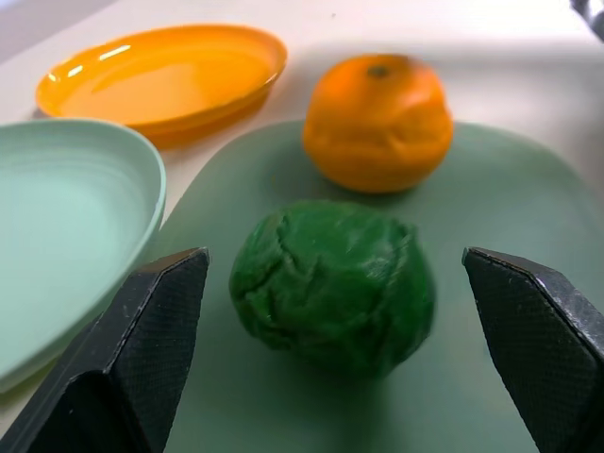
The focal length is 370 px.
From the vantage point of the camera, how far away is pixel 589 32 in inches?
12.77

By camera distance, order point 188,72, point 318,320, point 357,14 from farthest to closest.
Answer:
point 357,14 → point 188,72 → point 318,320

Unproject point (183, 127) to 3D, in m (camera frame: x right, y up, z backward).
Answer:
(-0.078, 0.066, -0.244)

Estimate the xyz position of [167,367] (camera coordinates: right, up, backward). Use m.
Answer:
(-0.027, -0.028, -0.073)

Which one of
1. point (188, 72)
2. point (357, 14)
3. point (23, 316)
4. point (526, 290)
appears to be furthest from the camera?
point (357, 14)

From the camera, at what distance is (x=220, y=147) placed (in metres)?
0.243

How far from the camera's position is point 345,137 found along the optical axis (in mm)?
166

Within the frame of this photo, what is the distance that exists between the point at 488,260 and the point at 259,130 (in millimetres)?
193

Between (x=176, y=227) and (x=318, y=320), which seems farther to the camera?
(x=176, y=227)

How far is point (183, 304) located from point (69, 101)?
0.295 meters

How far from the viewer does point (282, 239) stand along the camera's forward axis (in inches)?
4.26

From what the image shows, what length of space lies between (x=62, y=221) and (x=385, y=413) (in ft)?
0.626

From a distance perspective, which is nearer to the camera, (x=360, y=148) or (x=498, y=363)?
(x=498, y=363)

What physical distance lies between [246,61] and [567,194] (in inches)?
10.67

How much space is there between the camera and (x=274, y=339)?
105 millimetres

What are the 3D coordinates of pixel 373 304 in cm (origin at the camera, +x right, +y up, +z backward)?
(1.8, -1.9, -9.6)

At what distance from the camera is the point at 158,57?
1.182 ft

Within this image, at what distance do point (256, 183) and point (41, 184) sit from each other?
13.7 cm

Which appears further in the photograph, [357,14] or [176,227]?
[357,14]

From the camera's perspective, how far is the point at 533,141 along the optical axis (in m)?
0.215

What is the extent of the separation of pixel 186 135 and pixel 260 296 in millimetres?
187

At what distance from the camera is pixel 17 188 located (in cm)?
22.9

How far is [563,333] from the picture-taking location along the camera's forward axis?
0.207 feet
